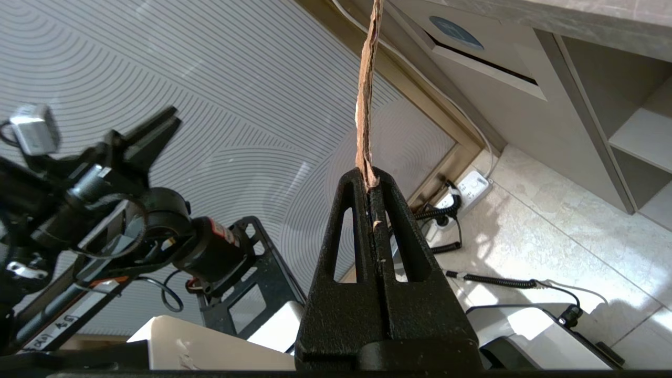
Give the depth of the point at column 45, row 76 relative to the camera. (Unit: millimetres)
Somewhere near 617 millimetres.
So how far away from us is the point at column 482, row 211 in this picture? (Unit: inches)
That's 44.6 inches.
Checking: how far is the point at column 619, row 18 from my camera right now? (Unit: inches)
It's about 8.1 inches away.
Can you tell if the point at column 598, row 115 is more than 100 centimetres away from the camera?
no
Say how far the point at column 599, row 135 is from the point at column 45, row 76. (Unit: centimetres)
Close to 96.8 centimetres.
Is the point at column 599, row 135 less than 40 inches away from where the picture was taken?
yes
